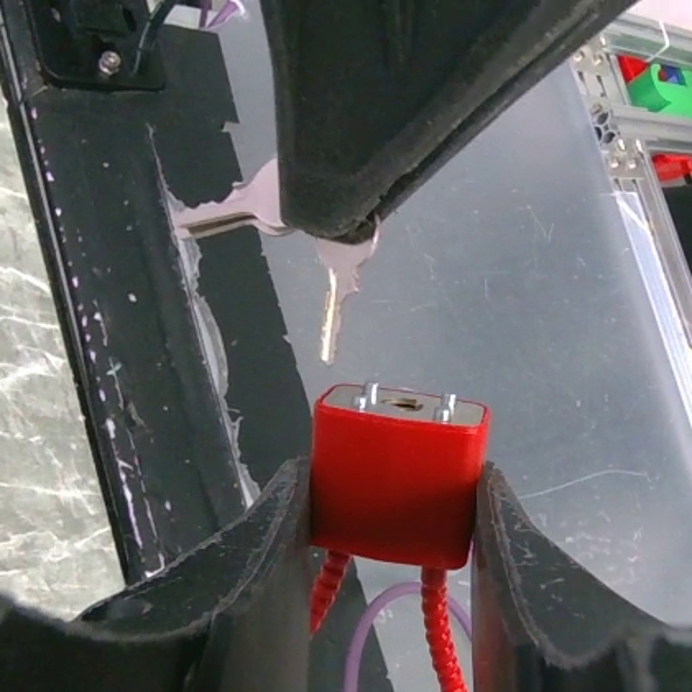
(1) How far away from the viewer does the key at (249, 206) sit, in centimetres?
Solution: 13.8 centimeters.
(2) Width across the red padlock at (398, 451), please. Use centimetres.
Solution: 3.2 centimeters.
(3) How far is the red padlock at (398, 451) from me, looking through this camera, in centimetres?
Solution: 13.1 centimeters.
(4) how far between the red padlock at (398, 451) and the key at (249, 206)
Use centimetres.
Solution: 5.6 centimeters.
